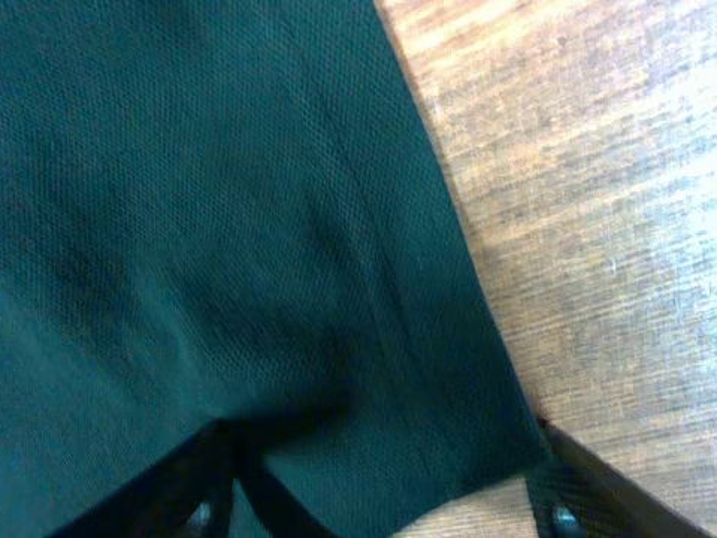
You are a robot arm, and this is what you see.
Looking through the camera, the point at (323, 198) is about 8cm away.
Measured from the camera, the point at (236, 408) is 10cm away.
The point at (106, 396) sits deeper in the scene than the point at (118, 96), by 2cm.
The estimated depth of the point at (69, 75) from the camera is 9cm.
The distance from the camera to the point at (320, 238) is 9cm.
